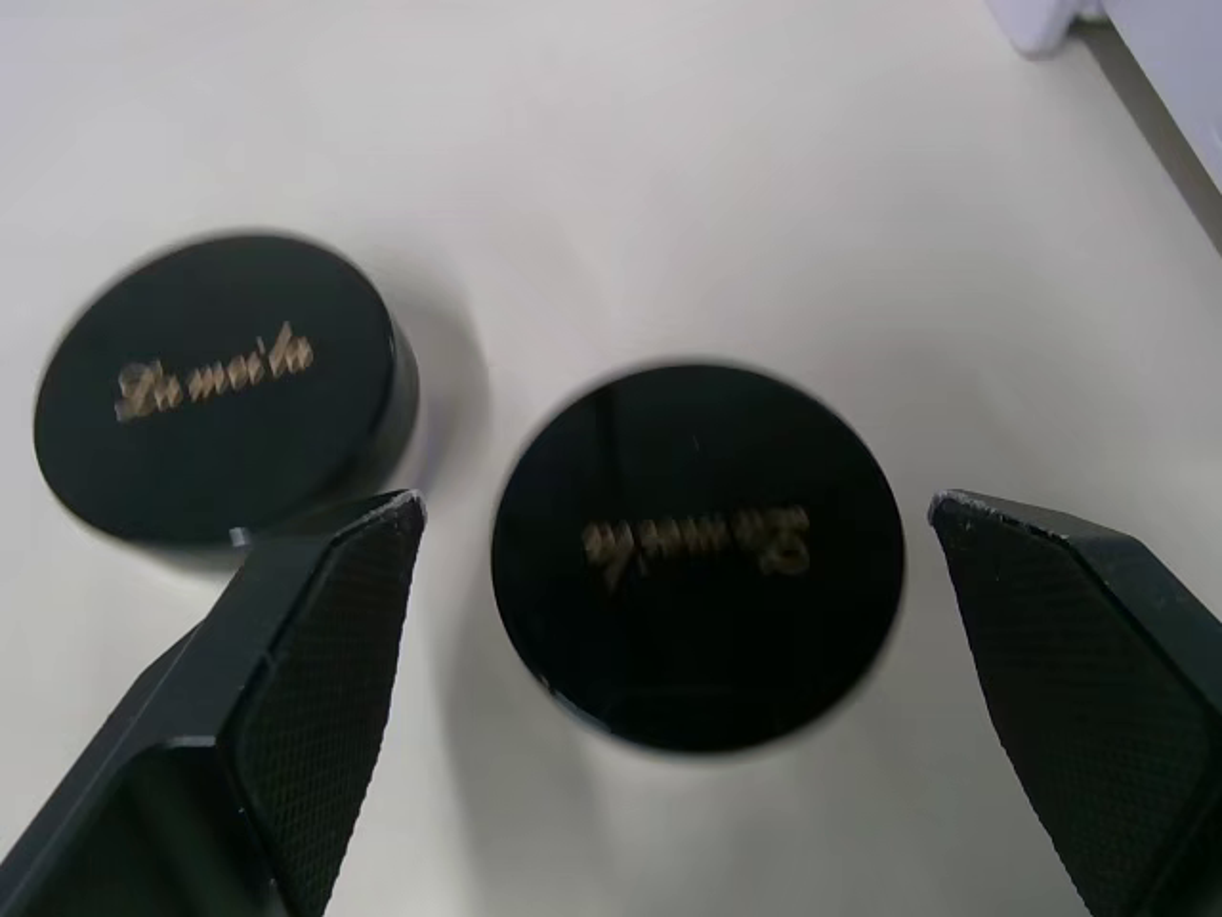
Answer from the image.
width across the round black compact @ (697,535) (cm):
5
